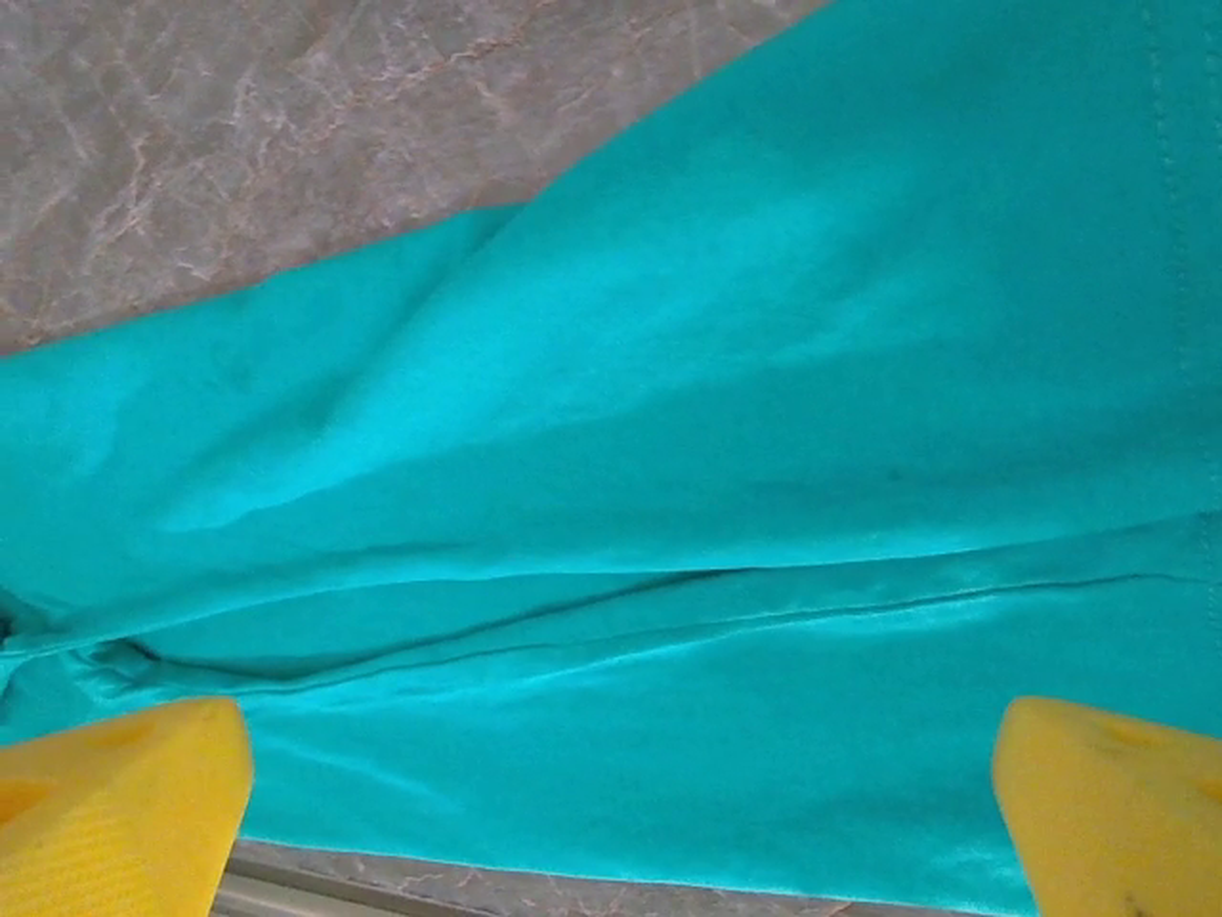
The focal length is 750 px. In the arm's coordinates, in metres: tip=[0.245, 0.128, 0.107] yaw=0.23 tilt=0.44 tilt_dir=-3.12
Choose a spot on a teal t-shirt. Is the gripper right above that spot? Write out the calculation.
Teal t-shirt: at (638, 524)
Where the gripper would land: (787, 479)
Error right in the image ≈ -0.036 m
Error up in the image ≈ -0.017 m
Image right, in the arm's axes = (cos(yaw), sin(yaw)) = (cos(0.23), sin(0.23)) = (0.974, 0.228)
Image up, in the arm's axes = (-sin(yaw), cos(yaw)) = (-0.228, 0.974)
Move = error right × image right + error up × image up = -0.036 × (0.974, 0.228) + (-0.017) × (-0.228, 0.974) = (-0.031, -0.025) m
Target = tip + move = (0.245, 0.128) + (-0.031, -0.025) = (0.214, 0.103) m
Distance to move = √((-0.031)² + (-0.025)²) = 0.040 m
Lined up (within 0.02 m)? 0.040 ≥ 0.02, so no
